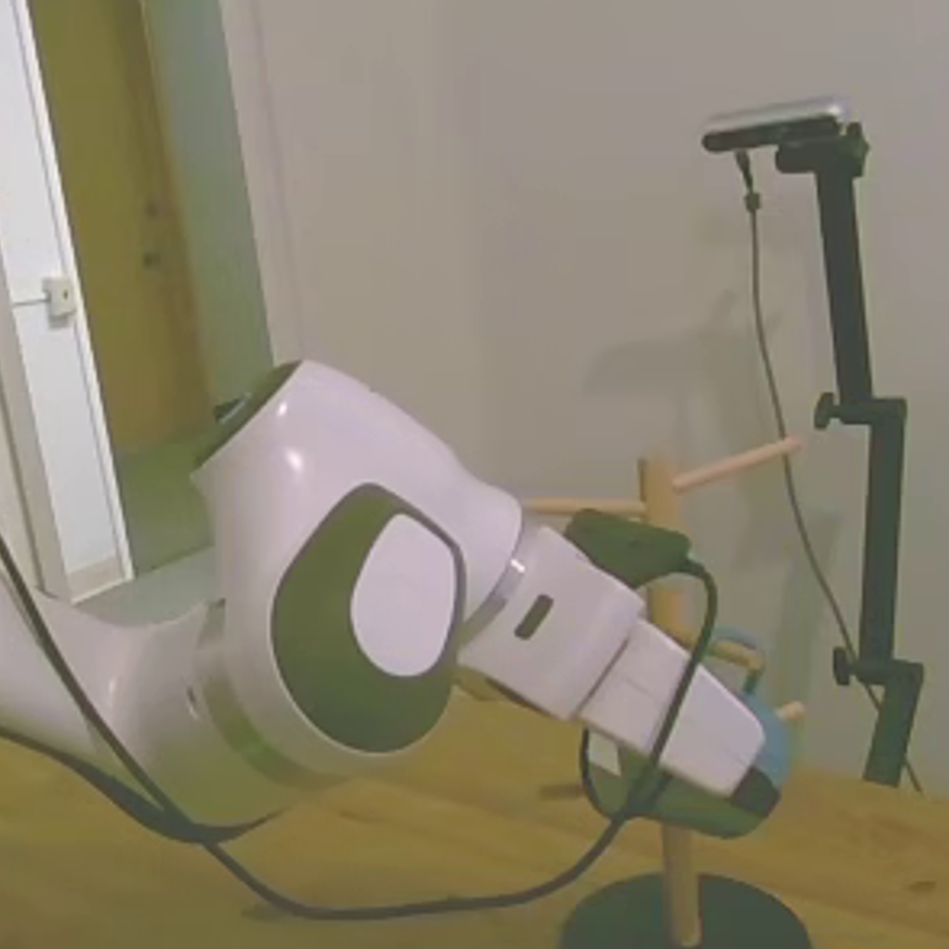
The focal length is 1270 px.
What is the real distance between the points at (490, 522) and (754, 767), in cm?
20.5
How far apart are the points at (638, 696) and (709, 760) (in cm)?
4.1
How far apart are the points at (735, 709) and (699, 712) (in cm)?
1.7
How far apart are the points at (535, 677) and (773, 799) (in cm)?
20.0
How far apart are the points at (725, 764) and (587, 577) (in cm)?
9.6
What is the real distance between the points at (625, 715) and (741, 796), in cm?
15.4
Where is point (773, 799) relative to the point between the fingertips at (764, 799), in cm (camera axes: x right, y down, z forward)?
0.2, -0.3, -1.1
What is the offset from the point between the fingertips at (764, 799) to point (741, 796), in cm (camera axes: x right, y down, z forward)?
-1.8, -0.7, -2.2
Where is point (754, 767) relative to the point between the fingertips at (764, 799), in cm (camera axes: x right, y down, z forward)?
-1.2, -2.2, -2.2
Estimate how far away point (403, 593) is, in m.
0.49
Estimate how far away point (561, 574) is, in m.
0.55
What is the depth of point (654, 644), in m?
0.53
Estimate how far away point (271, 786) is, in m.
0.51
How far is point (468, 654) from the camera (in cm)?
56.1
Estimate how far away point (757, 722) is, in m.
0.53
